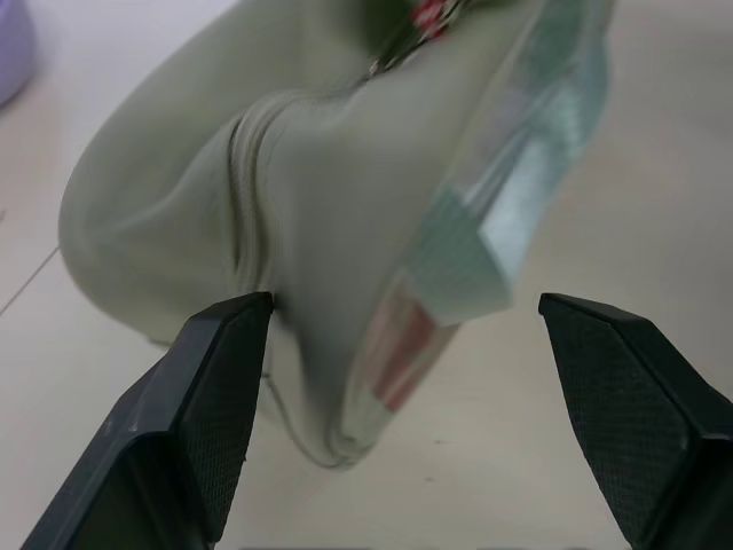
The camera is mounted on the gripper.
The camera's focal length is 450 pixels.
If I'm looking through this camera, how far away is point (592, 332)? 8.2 centimeters
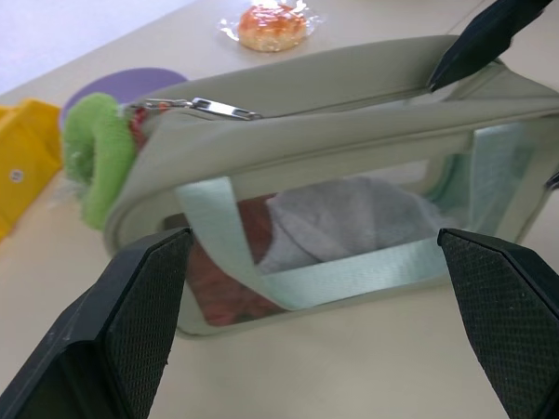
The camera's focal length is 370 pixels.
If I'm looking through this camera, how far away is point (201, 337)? 26.1 centimeters
